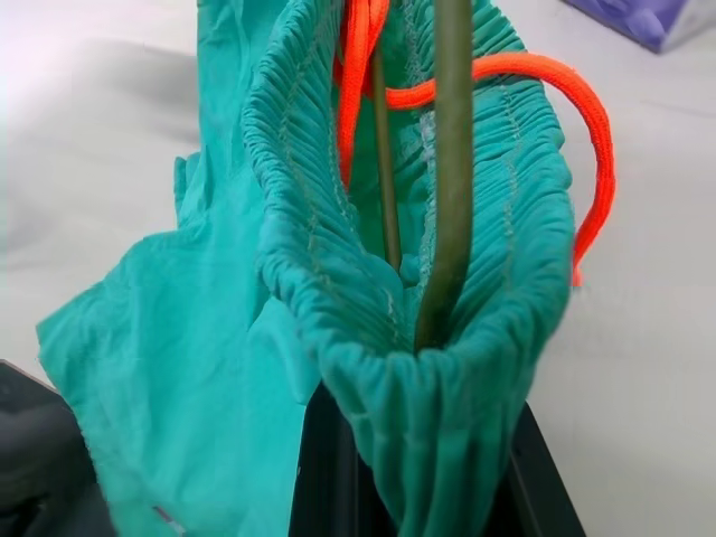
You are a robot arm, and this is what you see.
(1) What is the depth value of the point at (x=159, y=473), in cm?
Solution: 19.4
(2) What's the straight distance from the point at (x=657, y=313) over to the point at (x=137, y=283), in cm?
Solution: 30.9
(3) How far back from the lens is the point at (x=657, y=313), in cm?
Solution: 27.7
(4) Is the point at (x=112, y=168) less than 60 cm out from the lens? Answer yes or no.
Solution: Yes
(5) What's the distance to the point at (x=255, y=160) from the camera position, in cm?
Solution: 8.6
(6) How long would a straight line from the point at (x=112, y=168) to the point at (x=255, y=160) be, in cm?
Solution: 32.6
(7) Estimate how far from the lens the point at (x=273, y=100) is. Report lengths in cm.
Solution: 9.8
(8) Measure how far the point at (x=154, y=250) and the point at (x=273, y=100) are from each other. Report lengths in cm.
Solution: 16.7
